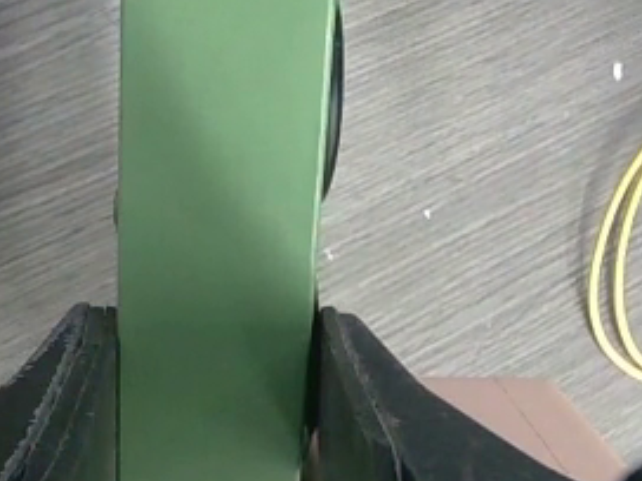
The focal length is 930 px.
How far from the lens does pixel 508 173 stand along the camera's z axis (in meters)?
0.296

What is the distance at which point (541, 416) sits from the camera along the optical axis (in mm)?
181

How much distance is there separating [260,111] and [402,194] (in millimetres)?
162

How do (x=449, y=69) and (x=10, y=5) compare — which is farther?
(x=449, y=69)

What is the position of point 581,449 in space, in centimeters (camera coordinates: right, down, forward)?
(4.6, 3.7, 17.1)

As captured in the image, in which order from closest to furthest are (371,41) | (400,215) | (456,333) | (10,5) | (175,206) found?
(175,206), (10,5), (371,41), (400,215), (456,333)

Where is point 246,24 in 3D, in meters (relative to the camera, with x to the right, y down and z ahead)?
(-0.010, -0.027, 0.116)

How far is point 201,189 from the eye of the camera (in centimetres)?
12.3

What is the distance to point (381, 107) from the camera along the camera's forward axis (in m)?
0.267

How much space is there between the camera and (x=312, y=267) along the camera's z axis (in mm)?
129

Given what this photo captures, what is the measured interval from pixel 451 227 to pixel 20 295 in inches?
5.23

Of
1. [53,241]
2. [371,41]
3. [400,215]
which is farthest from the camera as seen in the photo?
[400,215]

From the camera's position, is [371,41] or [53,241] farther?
[371,41]

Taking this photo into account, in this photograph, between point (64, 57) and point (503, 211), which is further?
point (503, 211)

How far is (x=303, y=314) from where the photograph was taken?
0.429ft

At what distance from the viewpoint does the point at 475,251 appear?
29.9cm

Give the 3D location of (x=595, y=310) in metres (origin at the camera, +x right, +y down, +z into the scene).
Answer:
(0.094, 0.024, 0.330)

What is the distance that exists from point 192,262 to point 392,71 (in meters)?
0.153

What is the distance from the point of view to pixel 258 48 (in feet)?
0.385

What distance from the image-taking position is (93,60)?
0.223 m

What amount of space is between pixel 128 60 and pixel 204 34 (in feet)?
0.033

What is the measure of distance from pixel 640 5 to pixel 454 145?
7.8 centimetres

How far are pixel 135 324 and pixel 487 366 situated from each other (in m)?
0.209
